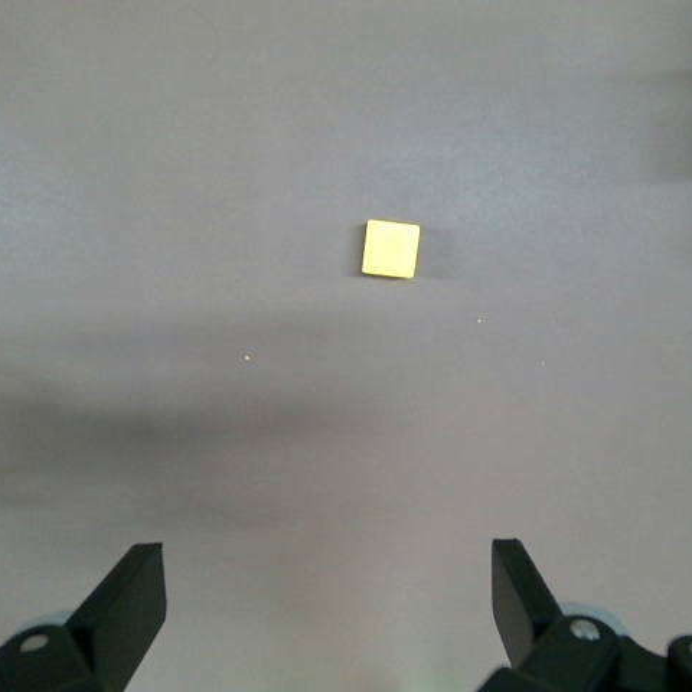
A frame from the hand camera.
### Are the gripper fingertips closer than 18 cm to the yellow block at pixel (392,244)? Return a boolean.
False

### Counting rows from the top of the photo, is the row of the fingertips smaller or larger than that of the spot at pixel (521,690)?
Smaller

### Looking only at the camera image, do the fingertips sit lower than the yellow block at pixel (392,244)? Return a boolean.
True

